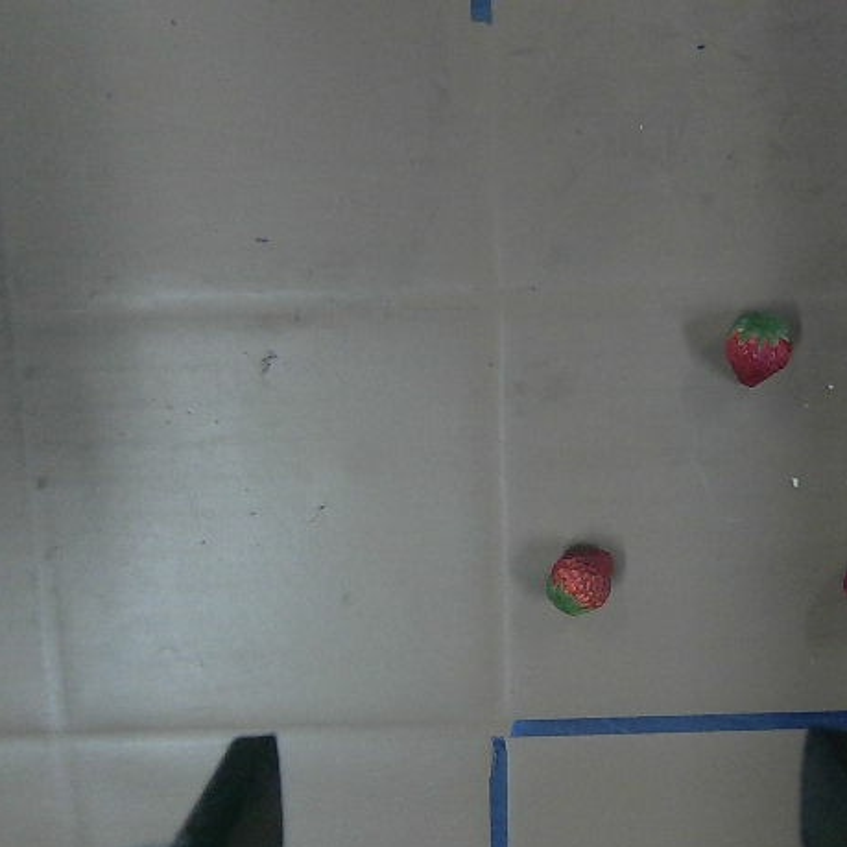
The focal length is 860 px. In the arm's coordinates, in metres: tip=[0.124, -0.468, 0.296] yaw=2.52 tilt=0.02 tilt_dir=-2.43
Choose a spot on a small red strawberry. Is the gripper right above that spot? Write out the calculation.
Small red strawberry: at (582, 572)
Spot straight below the gripper: (498, 512)
Error right in the picture ≈ 0.040 m
Error up in the picture ≈ -0.027 m
Picture right, in the arm's axes = (cos(yaw), sin(yaw)) = (cos(2.52), sin(2.52)) = (-0.813, 0.582)
Picture up, in the arm's axes = (-sin(yaw), cos(yaw)) = (-0.582, -0.813)
Move = error right × picture right + error up × picture up = 0.040 × (-0.813, 0.582) + (-0.027) × (-0.582, -0.813) = (-0.017, 0.045) m
Target = tip + move = (0.124, -0.468) + (-0.017, 0.045) = (0.107, -0.423) m
Length of the move = √((-0.017)² + 0.045²) = 0.048 m
Lined up (within 0.02 m)? 0.048 ≥ 0.02, so no
